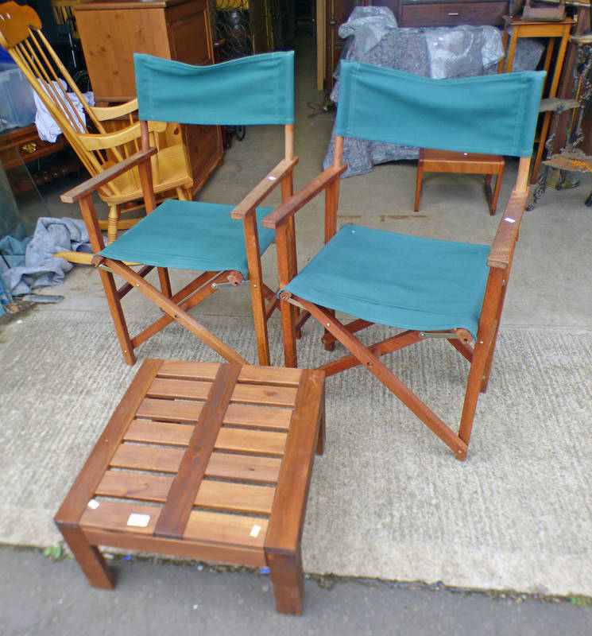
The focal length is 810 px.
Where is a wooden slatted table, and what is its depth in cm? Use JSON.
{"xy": [204, 471], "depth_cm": 167.6}
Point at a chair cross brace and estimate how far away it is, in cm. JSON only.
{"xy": [384, 372], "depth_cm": 191.3}
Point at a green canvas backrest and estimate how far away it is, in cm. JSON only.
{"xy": [440, 110], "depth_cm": 202.0}
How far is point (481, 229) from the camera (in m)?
2.99
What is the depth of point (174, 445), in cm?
172.8
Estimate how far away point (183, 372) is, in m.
1.89
